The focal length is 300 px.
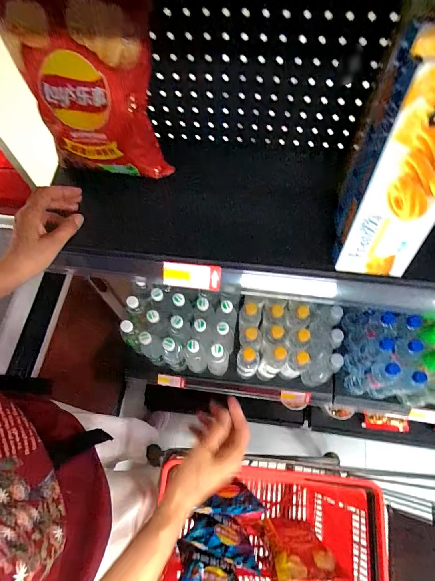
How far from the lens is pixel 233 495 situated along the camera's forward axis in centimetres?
63.2

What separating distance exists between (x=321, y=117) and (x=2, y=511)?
0.681 metres

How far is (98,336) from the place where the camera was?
954 mm

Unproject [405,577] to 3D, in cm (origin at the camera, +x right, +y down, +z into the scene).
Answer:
(42.0, 64.4, 61.0)

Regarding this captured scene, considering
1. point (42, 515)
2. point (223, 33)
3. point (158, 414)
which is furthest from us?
point (158, 414)

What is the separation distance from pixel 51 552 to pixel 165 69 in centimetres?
63.9

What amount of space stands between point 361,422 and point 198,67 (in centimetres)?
127.1

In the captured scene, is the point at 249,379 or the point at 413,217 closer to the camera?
the point at 413,217

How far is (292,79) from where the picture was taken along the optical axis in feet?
1.705

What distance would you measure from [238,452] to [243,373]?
1.852ft

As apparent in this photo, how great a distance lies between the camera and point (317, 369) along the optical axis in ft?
2.803

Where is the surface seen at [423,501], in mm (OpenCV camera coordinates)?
(472, 489, 654)

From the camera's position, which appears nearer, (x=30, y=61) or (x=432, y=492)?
(x=30, y=61)

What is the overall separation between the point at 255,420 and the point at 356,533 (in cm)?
50.8

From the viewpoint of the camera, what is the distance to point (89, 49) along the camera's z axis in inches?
16.69

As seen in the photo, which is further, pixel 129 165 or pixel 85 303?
pixel 85 303

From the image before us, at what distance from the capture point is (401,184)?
386 mm

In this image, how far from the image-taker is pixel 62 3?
1.331ft

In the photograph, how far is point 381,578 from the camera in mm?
574

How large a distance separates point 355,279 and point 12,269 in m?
0.502

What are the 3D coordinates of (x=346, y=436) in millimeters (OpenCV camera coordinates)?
(536, 620, 1213)

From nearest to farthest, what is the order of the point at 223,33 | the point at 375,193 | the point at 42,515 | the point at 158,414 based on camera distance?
the point at 42,515 → the point at 375,193 → the point at 223,33 → the point at 158,414

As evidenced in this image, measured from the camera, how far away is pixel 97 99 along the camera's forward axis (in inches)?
18.08
